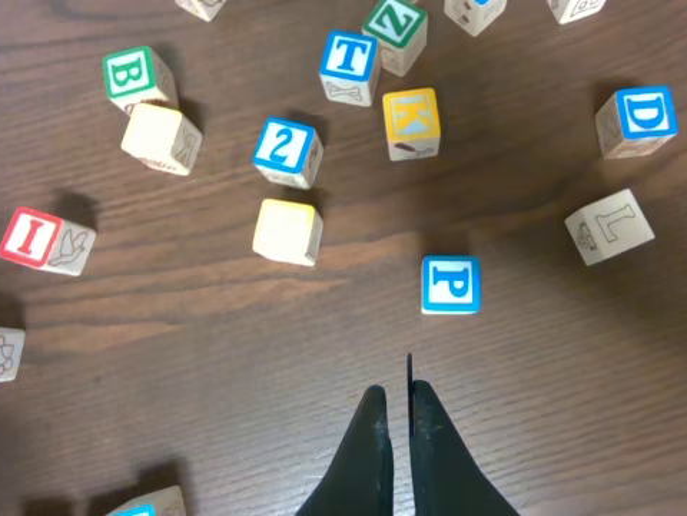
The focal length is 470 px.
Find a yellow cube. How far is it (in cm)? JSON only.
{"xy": [410, 106], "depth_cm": 26.4}
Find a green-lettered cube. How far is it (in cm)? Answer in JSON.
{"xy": [136, 70], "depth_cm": 27.7}
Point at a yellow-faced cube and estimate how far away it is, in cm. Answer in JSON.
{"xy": [161, 141], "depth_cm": 26.9}
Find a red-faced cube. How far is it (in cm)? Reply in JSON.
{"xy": [46, 244], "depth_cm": 26.0}
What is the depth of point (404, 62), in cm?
28.7
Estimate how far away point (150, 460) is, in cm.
26.6
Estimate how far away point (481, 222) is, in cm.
28.3
